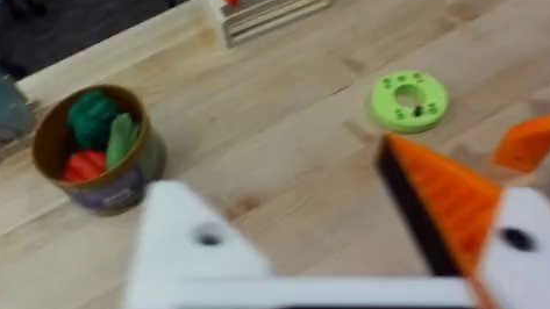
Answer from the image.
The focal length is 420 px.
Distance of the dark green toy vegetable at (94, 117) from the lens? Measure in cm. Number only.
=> 49.5
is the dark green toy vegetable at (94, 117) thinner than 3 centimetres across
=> No.
